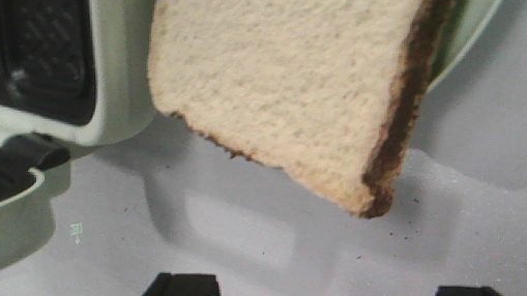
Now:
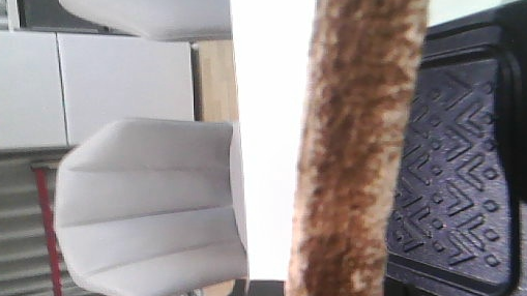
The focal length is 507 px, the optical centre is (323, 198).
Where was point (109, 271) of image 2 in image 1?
out of view
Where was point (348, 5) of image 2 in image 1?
out of view
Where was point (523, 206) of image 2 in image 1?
out of view
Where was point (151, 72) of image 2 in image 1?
out of view
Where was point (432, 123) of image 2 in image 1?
out of view
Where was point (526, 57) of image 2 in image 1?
out of view
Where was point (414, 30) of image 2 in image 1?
out of view
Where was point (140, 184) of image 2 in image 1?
out of view
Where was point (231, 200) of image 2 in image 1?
out of view
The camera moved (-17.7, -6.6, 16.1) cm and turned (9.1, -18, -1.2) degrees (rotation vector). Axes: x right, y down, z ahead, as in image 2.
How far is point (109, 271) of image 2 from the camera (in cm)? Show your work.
Match in image 1: out of view, so can't triangulate
Depth ≈ 131.5 cm
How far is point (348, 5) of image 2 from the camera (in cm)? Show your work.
Match in image 1: out of view, so can't triangulate
Depth ≈ 8.0 cm
